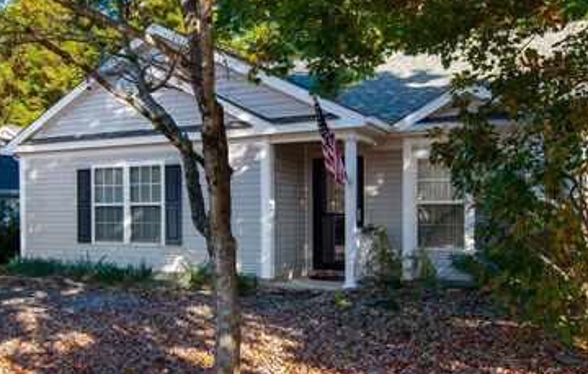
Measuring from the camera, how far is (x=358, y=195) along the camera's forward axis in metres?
11.8

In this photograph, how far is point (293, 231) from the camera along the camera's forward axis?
1187cm

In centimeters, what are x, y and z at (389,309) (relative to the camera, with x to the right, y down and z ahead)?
(122, 158, 836)

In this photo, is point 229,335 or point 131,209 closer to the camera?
point 229,335

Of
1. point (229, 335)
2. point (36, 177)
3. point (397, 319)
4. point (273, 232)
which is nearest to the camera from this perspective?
point (229, 335)

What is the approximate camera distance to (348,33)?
555 cm

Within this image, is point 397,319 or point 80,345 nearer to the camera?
point 80,345

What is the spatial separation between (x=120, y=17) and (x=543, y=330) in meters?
5.20

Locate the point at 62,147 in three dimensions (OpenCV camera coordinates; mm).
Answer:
(-4738, -802, 12973)

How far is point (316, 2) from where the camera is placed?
485 centimetres

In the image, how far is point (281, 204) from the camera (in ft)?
37.9

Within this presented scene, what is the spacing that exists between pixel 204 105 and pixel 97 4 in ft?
8.63

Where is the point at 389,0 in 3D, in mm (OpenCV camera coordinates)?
(810, -1590, 5527)

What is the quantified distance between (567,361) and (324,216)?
6994 millimetres

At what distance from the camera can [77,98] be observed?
12852mm

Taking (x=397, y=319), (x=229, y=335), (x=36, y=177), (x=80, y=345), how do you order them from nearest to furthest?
(x=229, y=335)
(x=80, y=345)
(x=397, y=319)
(x=36, y=177)

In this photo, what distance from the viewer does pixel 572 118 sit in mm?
5026

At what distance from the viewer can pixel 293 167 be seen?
12.0 m

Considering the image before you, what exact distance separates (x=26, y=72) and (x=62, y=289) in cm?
1736

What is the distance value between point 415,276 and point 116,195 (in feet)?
19.6

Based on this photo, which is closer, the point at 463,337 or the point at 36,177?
the point at 463,337

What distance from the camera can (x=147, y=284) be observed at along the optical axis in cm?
1083

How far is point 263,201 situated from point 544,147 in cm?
658
